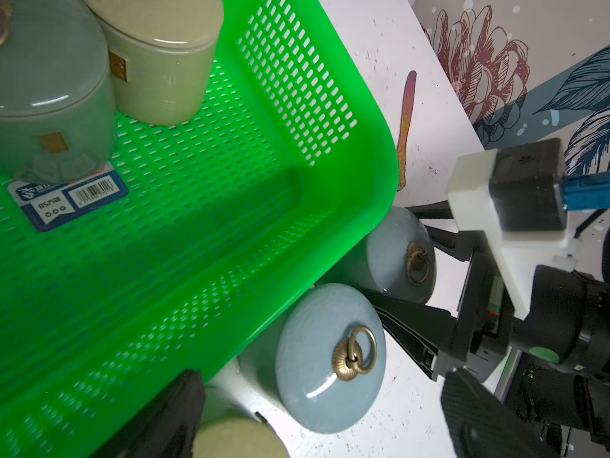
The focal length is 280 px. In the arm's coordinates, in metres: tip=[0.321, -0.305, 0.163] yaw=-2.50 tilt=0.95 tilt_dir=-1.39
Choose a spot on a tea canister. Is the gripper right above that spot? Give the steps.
Tea canister: at (24, 88)
Spot straight below the gripper: (223, 353)
Error right in the image ≈ -0.118 m
Error up in the image ≈ 0.107 m
Image right, in the arm's axes = (cos(yaw), sin(yaw)) = (cos(-2.50), sin(-2.50)) = (-0.801, -0.598)
Image up, in the arm's axes = (-sin(yaw), cos(yaw)) = (0.598, -0.801)
Move = error right · image right + error up · image up = -0.118 · (-0.801, -0.598) + 0.107 · (0.598, -0.801) = (0.159, -0.015) m
Goal = tip + move = (0.321, -0.305) + (0.159, -0.015) = (0.480, -0.320) m
Length of the move = √(0.159² + (-0.015)²) = 0.160 m
Lined up (within 0.02 m)? 0.160 ≥ 0.02, so no
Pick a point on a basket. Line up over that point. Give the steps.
Basket: at (76, 312)
Spot straight below the gripper: (223, 353)
Error right in the image ≈ -0.094 m
Error up in the image ≈ 0.025 m
Image right, in the arm's axes = (cos(yaw), sin(yaw)) = (cos(-2.50), sin(-2.50)) = (-0.801, -0.598)
Image up, in the arm's axes = (-sin(yaw), cos(yaw)) = (0.598, -0.801)
Move = error right · image right + error up · image up = -0.094 · (-0.801, -0.598) + 0.025 · (0.598, -0.801) = (0.090, 0.036) m
Goal = tip + move = (0.321, -0.305) + (0.090, 0.036) = (0.411, -0.269) m
Length of the move = √(0.090² + 0.036²) = 0.097 m
Lined up before moving (within 0.02 m)? 0.097 ≥ 0.02, so no
